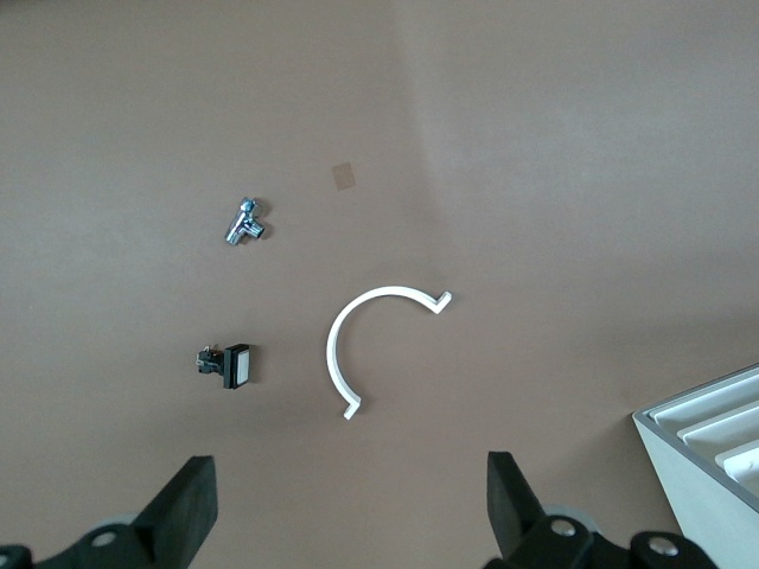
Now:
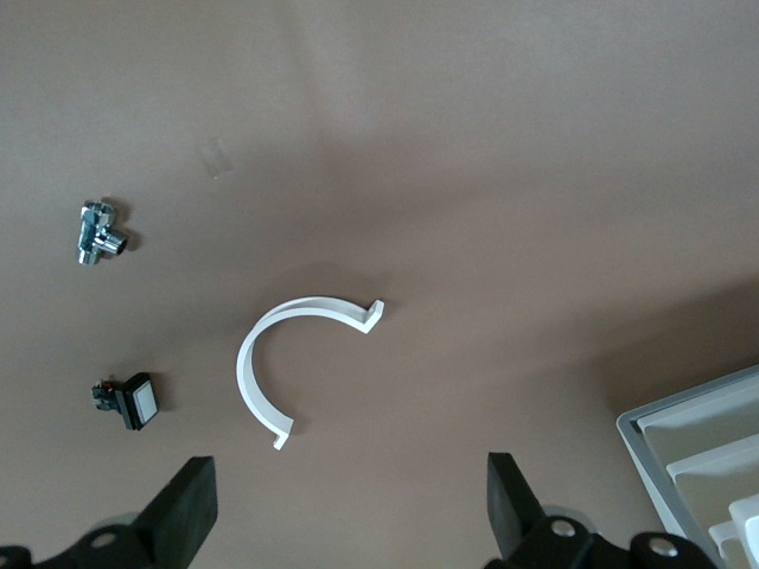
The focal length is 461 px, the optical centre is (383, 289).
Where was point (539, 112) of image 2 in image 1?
[569, 163]
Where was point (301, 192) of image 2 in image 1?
[400, 205]
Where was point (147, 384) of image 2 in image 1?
[246, 352]
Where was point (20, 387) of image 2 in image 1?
[137, 349]
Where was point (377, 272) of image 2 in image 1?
[448, 270]
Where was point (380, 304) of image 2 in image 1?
[448, 294]
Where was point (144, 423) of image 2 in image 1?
[238, 385]
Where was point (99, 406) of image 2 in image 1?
[201, 368]
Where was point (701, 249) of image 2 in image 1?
[688, 270]
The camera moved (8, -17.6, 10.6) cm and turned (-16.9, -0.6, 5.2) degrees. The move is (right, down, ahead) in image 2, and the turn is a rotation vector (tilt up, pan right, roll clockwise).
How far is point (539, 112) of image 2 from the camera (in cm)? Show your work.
Match in image 1: (569, 163)
Lens distortion: small
Corrected for the turn = (569, 163) rotated by (16.9, 0.6, -5.2) degrees = (582, -23)
Parallax in y = -23 - 112 = -135 px
Pixels from centre = -23 - 289 = -312 px
Depth = (focal length × move down - pixels from centre × move ahead) / parallax = (461 × (-17.6) - (-312) × 10.6) / (-135) = (-8113.6 - (-3307.2)) / (-135) = -4806.4 / (-135) = 35.6 cm
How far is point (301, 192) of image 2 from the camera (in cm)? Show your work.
Match in image 1: (400, 205)
Lens distortion: small
Corrected for the turn = (400, 205) rotated by (16.9, 0.6, -5.2) degrees = (392, 50)
Parallax in y = 50 - 192 = -142 px
Pixels from centre = 50 - 289 = -239 px
Depth = (focal length × move down - pixels from centre × move ahead) / parallax = (461 × (-17.6) - (-239) × 10.6) / (-142) = (-8113.6 - (-2533.4)) / (-142) = -5580.2 / (-142) = 39.3 cm
